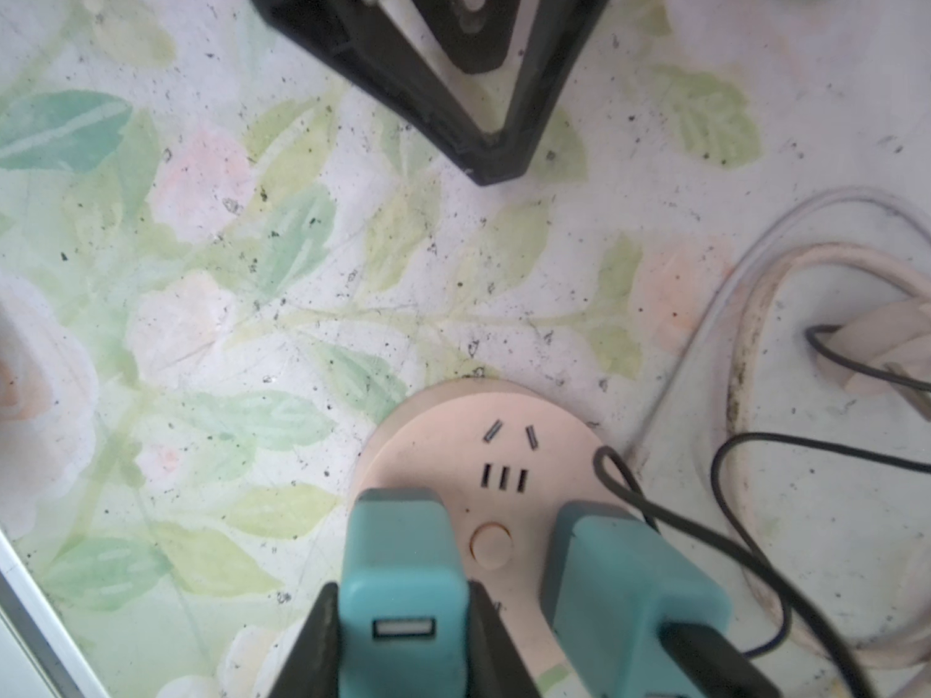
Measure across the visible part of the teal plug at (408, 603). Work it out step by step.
True size ≈ 2.5 cm
Edge pixels: (338, 603), (468, 603)
Size in pixels = 468 - 338 = 130 px
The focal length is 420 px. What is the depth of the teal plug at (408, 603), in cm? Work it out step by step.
Depth = focal length · true size / size in pixels = 420 · 2.5 / 130 = 8.1 cm
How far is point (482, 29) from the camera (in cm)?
13.0
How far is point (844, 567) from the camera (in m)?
0.19
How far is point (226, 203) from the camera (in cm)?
15.1
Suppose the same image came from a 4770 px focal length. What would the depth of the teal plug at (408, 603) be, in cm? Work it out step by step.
Depth = focal length · true size / size in pixels = 4770 · 2.5 / 130 = 91.7 cm
